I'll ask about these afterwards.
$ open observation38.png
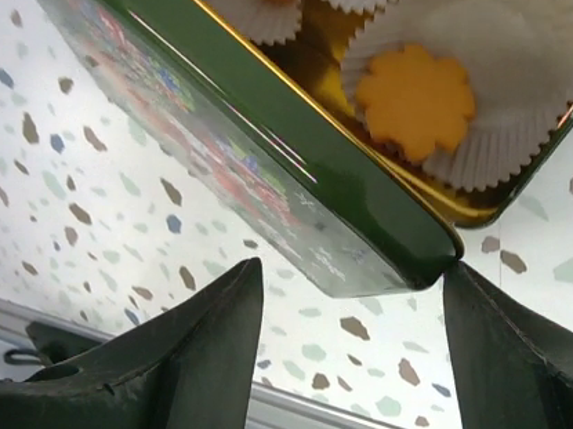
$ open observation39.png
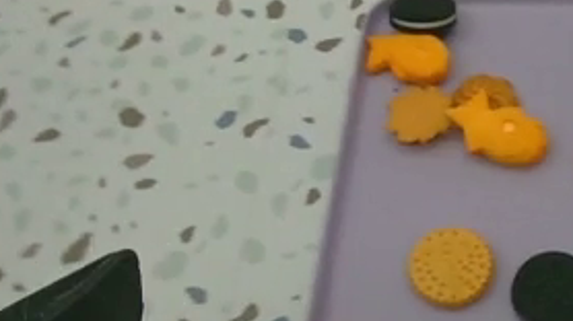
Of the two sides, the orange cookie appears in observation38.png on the right.
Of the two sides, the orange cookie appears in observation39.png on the right.
